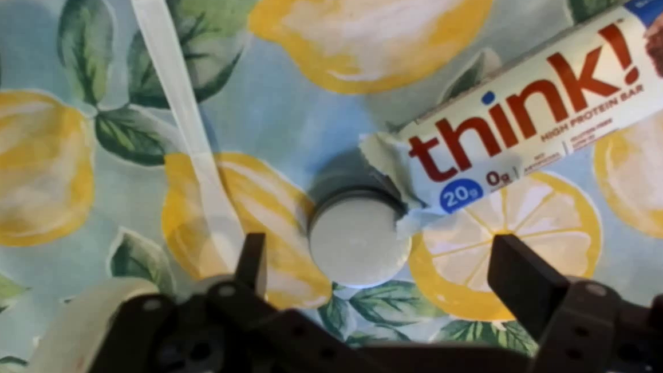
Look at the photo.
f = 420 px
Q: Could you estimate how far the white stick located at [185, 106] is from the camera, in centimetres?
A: 16.7 cm
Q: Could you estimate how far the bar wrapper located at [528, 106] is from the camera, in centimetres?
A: 13.7 cm
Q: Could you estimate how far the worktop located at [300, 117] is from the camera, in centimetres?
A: 16.5 cm
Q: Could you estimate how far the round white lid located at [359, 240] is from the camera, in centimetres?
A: 17.6 cm
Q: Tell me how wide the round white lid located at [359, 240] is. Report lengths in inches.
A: 1.5 in
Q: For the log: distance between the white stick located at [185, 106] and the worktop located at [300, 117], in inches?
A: 1.8 in
